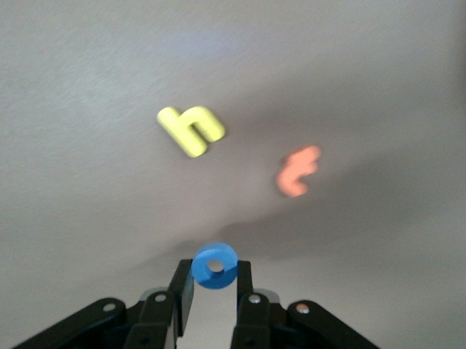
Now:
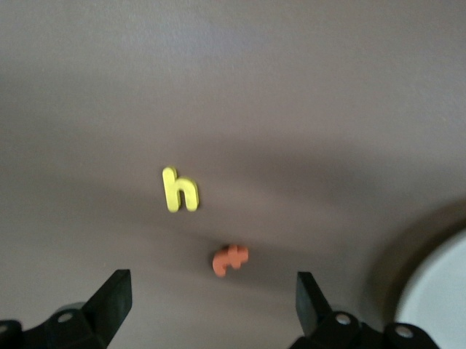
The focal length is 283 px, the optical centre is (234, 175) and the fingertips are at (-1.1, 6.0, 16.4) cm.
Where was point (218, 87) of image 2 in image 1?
out of view
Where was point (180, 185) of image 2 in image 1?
[187, 119]
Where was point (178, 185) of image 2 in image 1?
[185, 120]
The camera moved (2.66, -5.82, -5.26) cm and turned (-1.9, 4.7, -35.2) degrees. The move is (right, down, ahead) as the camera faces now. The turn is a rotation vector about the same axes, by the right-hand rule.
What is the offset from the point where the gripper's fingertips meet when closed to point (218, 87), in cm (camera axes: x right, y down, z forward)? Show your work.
Same point in image 1: out of view, so can't triangulate
Depth ≈ 19.5 cm
Right of the camera = (x − centre x) × depth / focal length = (218 − 234) × 19.5 / 283 = -1.1 cm
Down from the camera = (y − centre y) × depth / focal length = (87 − 175) × 19.5 / 283 = -6.1 cm
From the fingertips = (right, down, depth) − fingertips = (-1.1, -6.1, 19.5) − (-1.1, 6.0, 16.4) = (0.0, -12.1, 3.1) cm
Between the fingers? no
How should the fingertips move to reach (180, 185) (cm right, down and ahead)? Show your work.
Same point in image 1: (187, 119)
Lens distortion: small
Corrected for the turn = (187, 119) rotated by (1.9, -4.7, 35.2) degrees = (209, 85)
Shift in y = 85 − 185 = -100 px
Pixels from centre = 85 − 175 = -90 px
Depth = (focal length × move down − pixels from centre × move ahead) / shift = (283 × (-5.82) − (-90) × (-5.26)) / (-100) = (-1647.06 − 473.4) / (-100) = -2120.46 / (-100) = 21.2 cm
Right of the camera = (x − centre x) × depth / focal length = (180 − 234) × 21.2 / 283 = -4.0 cm
Down from the camera = (y − centre y) × depth / focal length = (185 − 175) × 21.2 / 283 = 0.7 cm
From the fingertips = (right, down, depth) − fingertips = (-4.0, 0.7, 21.2) − (-1.1, 6.0, 16.4) = (-2.9, -5.3, 4.8) cm
Between the fingers? no
